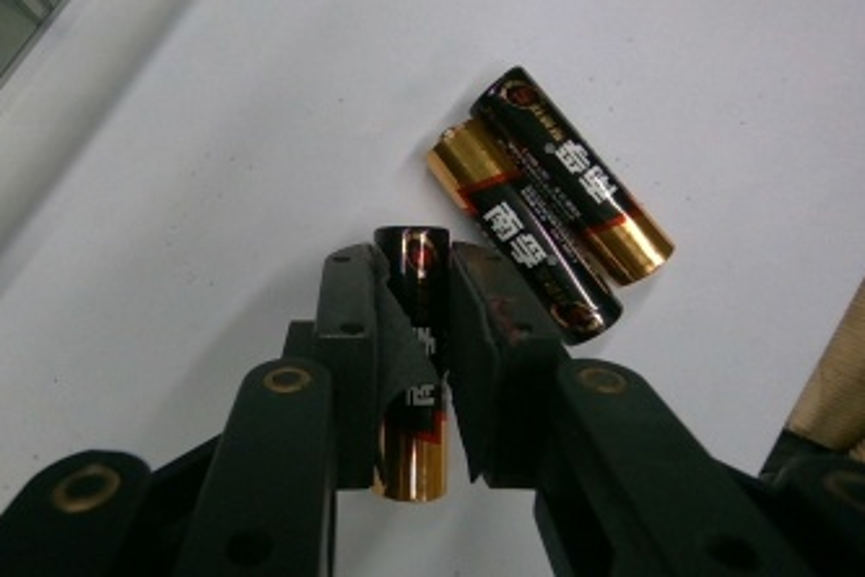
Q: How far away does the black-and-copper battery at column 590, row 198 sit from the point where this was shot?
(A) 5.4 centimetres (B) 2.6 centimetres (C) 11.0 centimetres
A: (C) 11.0 centimetres
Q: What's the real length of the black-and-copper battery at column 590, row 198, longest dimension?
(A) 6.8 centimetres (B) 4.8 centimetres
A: (B) 4.8 centimetres
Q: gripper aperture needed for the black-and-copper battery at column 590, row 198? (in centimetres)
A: 1.2 centimetres.
